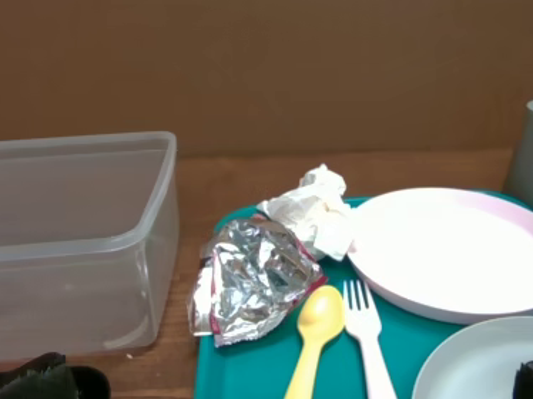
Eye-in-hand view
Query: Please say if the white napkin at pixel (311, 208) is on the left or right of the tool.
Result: Looks like right.
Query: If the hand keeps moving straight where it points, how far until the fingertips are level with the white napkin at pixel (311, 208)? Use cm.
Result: 27.1 centimeters.
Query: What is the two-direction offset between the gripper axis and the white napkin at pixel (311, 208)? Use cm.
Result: Go 1.3 centimeters to the right and 9.0 centimeters down.
